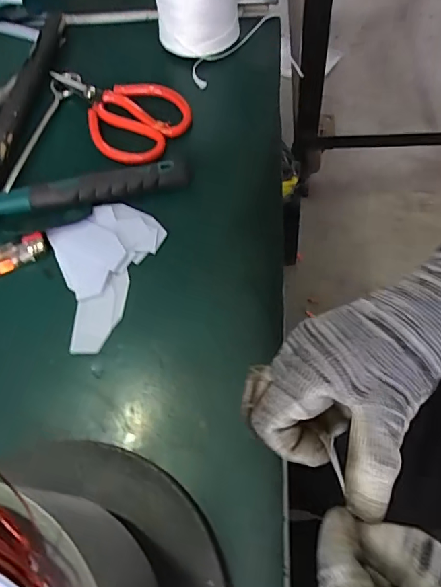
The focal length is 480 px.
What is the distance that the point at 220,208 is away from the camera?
41.6cm

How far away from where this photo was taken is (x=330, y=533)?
227 mm

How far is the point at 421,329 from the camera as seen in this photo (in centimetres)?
25.1

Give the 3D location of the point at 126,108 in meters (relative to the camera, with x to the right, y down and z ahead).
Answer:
(-0.094, -0.185, 0.458)

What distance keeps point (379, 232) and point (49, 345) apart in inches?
39.41

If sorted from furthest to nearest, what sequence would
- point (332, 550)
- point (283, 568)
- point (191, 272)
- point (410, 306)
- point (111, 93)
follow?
1. point (111, 93)
2. point (191, 272)
3. point (283, 568)
4. point (410, 306)
5. point (332, 550)

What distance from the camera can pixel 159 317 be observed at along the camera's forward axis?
1.263ft

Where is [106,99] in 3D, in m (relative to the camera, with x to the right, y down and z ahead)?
(-0.115, -0.195, 0.459)

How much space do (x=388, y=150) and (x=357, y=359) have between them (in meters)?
1.17

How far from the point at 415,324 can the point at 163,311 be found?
0.20 m

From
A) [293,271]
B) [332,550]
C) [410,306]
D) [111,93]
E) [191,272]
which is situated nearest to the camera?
[332,550]

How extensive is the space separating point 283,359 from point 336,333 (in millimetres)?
32

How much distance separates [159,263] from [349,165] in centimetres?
102.2

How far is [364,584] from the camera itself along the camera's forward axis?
20.8 centimetres

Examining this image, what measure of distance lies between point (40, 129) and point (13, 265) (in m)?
0.16

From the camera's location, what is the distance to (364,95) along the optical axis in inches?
53.27

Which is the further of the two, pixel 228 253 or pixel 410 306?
pixel 228 253

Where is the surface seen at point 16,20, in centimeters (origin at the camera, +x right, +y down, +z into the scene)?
(-25.0, -33.5, 55.0)

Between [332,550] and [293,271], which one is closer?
[332,550]

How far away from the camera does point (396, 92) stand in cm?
137.7

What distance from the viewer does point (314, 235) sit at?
1.23 meters

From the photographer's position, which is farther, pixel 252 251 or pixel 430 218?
pixel 430 218

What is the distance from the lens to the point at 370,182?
128.6 centimetres
